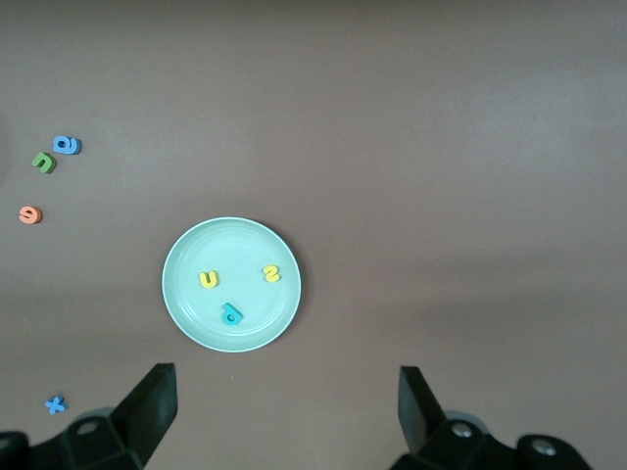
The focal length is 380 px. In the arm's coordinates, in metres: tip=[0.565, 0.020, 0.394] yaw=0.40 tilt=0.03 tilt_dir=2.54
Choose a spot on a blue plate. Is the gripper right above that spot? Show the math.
Blue plate: pixel (256, 276)
Going straight down, the gripper lands at: (309, 251)
Gap right in the image ≈ -0.079 m
Gap up in the image ≈ -0.036 m
Image right, in the arm's axes = (cos(yaw), sin(yaw)) = (cos(0.40), sin(0.40)) = (0.921, 0.389)
Image up, in the arm's axes = (-sin(yaw), cos(yaw)) = (-0.389, 0.921)
Move = gap right * image right + gap up * image up = -0.079 * (0.921, 0.389) + (-0.036) * (-0.389, 0.921) = (-0.059, -0.064) m
Target = tip + move = (0.565, 0.020) + (-0.059, -0.064) = (0.506, -0.044) m
Length of the move = sqrt((-0.059)^2 + (-0.064)^2) = 0.087 m
Lined up (within 0.02 m)? 0.087 >= 0.02, so no
